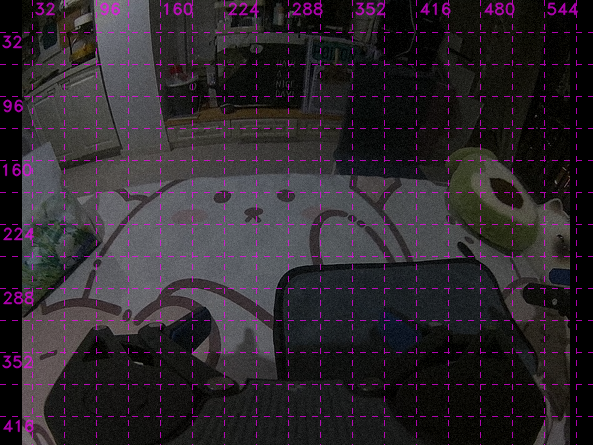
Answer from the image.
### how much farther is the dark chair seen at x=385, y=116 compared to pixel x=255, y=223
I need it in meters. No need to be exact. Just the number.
0.57

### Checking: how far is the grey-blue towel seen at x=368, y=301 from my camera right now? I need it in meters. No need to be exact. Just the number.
0.25

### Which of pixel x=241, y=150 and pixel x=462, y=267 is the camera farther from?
pixel x=241, y=150

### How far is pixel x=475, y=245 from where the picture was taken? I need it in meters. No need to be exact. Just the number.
0.32

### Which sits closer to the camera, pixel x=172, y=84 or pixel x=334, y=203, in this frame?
pixel x=334, y=203

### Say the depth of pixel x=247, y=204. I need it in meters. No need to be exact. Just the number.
0.33

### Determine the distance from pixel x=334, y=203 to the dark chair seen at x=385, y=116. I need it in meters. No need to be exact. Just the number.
0.78

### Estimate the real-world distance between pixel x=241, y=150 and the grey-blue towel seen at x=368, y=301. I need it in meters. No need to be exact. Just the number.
1.73

